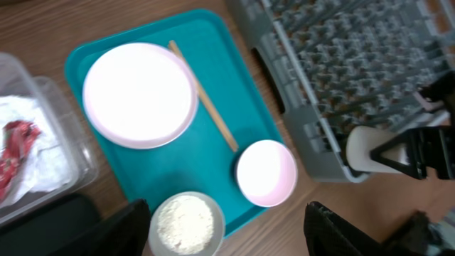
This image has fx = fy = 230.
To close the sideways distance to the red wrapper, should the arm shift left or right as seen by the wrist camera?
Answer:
Left.
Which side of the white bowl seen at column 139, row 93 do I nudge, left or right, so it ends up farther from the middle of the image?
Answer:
Right.
